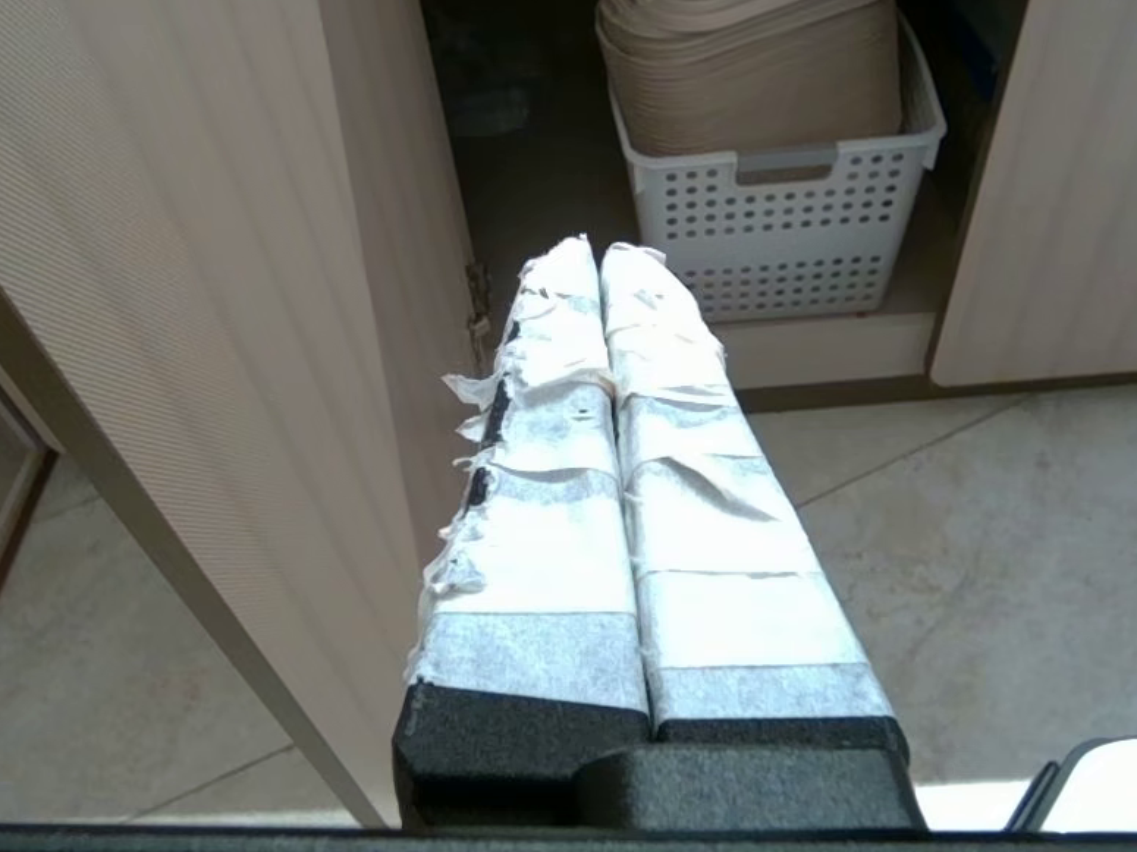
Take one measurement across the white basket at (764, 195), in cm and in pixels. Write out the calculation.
Physical size ≈ 24.0 cm
Opposite edges: (642, 227), (935, 153)
Apparent size = √((935 - 642)² + (227 - 153)²) = 302 px
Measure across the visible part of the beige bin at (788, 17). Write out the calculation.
Physical size ≈ 22.4 cm
Opposite edges: (602, 42), (892, 4)
Apparent size = √((892 - 602)² + (42 - 4)²) = 292 px
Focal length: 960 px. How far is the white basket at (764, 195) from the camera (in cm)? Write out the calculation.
Depth = focal length · physical size / apparent size = 960 · 24.0 / 302 = 76.3 cm
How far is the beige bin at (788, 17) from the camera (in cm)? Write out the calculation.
Depth = focal length · physical size / apparent size = 960 · 22.4 / 292 = 73.6 cm
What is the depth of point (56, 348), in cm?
22.0
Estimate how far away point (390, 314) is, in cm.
53.6
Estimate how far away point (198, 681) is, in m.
0.798
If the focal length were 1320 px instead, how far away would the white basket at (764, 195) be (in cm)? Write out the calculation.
Depth = focal length · physical size / apparent size = 1320 · 24.0 / 302 = 104.9 cm
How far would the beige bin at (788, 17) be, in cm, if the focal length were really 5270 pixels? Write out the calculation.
Depth = focal length · physical size / apparent size = 5270 · 22.4 / 292 = 404.3 cm
